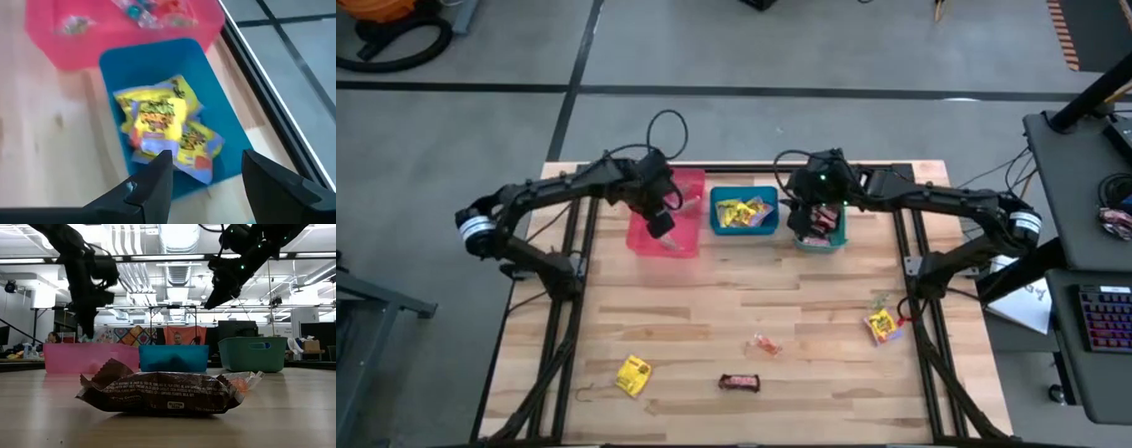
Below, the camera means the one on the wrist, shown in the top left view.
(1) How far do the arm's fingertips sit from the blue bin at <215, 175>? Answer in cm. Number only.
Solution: 17.6
